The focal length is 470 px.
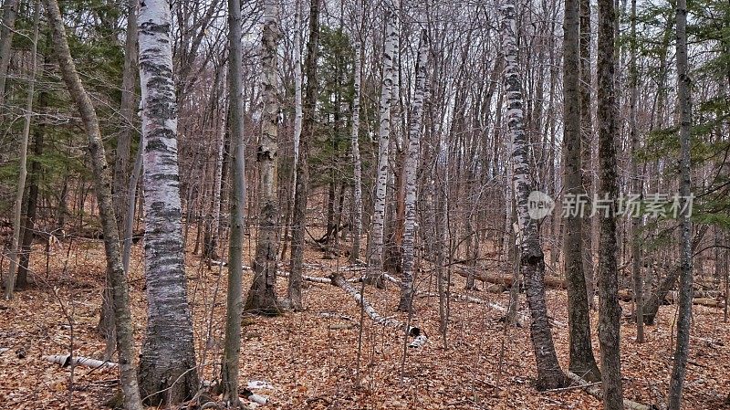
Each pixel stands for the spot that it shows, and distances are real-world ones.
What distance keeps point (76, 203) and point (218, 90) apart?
24.5 feet

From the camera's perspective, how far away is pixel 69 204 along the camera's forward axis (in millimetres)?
18391

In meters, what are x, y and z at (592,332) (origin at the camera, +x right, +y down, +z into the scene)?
(4.55, 2.55, 9.31)

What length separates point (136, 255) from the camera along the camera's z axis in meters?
13.4

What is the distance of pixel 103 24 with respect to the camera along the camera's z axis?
10367 mm

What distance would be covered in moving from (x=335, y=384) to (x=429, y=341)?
252 centimetres

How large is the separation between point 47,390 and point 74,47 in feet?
24.9

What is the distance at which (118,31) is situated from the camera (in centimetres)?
957

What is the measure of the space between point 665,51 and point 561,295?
7794mm

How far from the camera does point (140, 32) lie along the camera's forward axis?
4.02m

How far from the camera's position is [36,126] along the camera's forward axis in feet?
31.9

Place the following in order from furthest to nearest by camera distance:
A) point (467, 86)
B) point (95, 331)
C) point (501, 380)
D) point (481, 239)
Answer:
1. point (467, 86)
2. point (481, 239)
3. point (95, 331)
4. point (501, 380)

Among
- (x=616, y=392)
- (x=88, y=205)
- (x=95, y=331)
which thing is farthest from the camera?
(x=88, y=205)

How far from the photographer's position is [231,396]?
3.60 meters

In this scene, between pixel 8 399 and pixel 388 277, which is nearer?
pixel 8 399

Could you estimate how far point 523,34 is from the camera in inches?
413

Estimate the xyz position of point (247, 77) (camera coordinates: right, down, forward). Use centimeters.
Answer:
(-456, -496, 1811)

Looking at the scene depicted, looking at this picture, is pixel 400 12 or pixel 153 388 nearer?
pixel 153 388

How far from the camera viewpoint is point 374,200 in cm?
1120

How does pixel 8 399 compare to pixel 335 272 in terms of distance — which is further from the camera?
pixel 335 272

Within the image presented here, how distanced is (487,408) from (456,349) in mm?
2084

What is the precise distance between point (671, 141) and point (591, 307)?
5665 millimetres

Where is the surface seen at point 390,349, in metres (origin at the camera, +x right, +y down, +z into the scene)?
(0.36, 2.05, 6.62)
